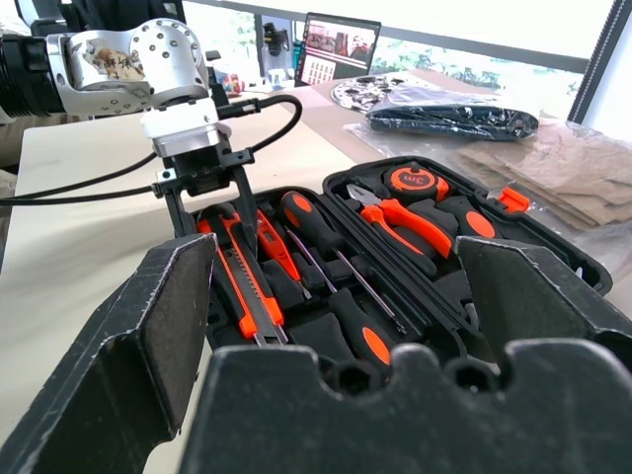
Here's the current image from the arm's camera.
Between the spot at pixel x=553, y=337 and the spot at pixel x=417, y=157, the one closer to the camera is the spot at pixel x=553, y=337.
From where the picture was taken, the spot at pixel x=581, y=253 is about thirty centimetres away.
The depth of the spot at pixel x=319, y=216 is thirty-five centimetres.
In this image, the depth of the spot at pixel x=361, y=241 is roughly thirty-three centimetres.
Of the spot at pixel x=554, y=316 and the spot at pixel x=554, y=216, the one nearer the lens is the spot at pixel x=554, y=316.
The 3D distance between the spot at pixel x=553, y=337 and the spot at pixel x=319, y=216 comes to twenty-nine centimetres.
